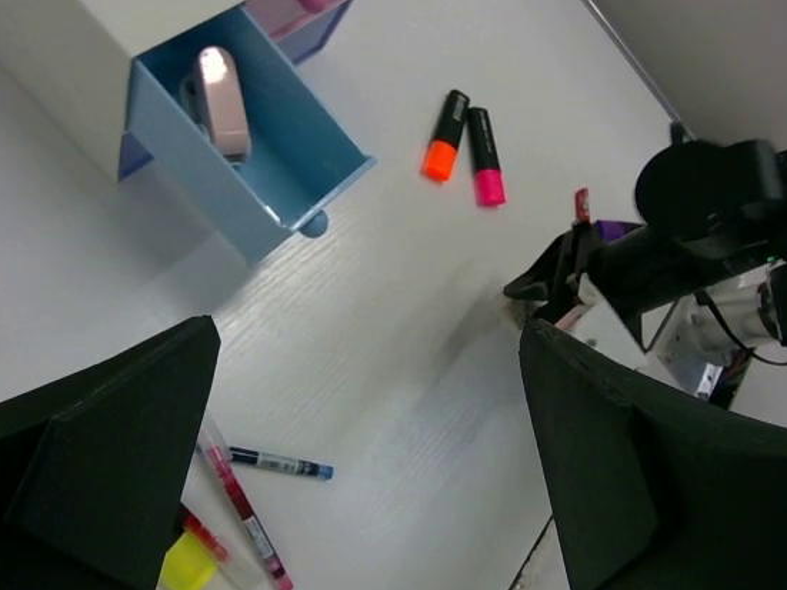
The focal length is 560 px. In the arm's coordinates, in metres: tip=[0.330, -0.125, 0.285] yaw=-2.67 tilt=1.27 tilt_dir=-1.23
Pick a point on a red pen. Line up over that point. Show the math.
Red pen: at (213, 447)
Spot straight below the gripper: (216, 424)
Gap right in the picture ~ -0.002 m
Gap up in the picture ~ -0.017 m
Picture right, in the arm's axes = (cos(yaw), sin(yaw)) = (cos(-2.67), sin(-2.67)) = (-0.891, -0.454)
Picture up, in the arm's axes = (-sin(yaw), cos(yaw)) = (0.454, -0.891)
Move = gap right * picture right + gap up * picture up = -0.002 * (-0.891, -0.454) + (-0.017) * (0.454, -0.891) = (-0.006, 0.016) m
Target = tip + move = (0.330, -0.125) + (-0.006, 0.016) = (0.324, -0.109) m
Length of the move = sqrt((-0.006)**2 + 0.016**2) = 0.017 m
Lined up to begin with (within 0.02 m)? 0.017 < 0.02, so yes
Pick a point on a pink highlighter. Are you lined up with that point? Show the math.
Pink highlighter: at (489, 179)
Spot straight below the gripper: (216, 424)
Gap right in the picture ~ 0.234 m
Gap up in the picture ~ 0.238 m
Picture right, in the arm's axes = (cos(yaw), sin(yaw)) = (cos(-2.67), sin(-2.67)) = (-0.891, -0.454)
Picture up, in the arm's axes = (-sin(yaw), cos(yaw)) = (0.454, -0.891)
Move = gap right * picture right + gap up * picture up = 0.234 * (-0.891, -0.454) + 0.238 * (0.454, -0.891) = (-0.100, -0.318) m
Target = tip + move = (0.330, -0.125) + (-0.100, -0.318) = (0.230, -0.443) m
Length of the move = sqrt((-0.100)**2 + (-0.318)**2) = 0.333 m
Lined up (within 0.02 m)? 0.333 >= 0.02, so no
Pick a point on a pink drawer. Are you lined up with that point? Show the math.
Pink drawer: at (292, 3)
Spot straight below the gripper: (216, 424)
Gap right in the picture ~ 0.004 m
Gap up in the picture ~ 0.262 m
Picture right, in the arm's axes = (cos(yaw), sin(yaw)) = (cos(-2.67), sin(-2.67)) = (-0.891, -0.454)
Picture up, in the arm's axes = (-sin(yaw), cos(yaw)) = (0.454, -0.891)
Move = gap right * picture right + gap up * picture up = 0.004 * (-0.891, -0.454) + 0.262 * (0.454, -0.891) = (0.115, -0.235) m
Target = tip + move = (0.330, -0.125) + (0.115, -0.235) = (0.445, -0.360) m
Length of the move = sqrt(0.115**2 + (-0.235)**2) = 0.262 m
Lined up (within 0.02 m)? 0.262 >= 0.02, so no
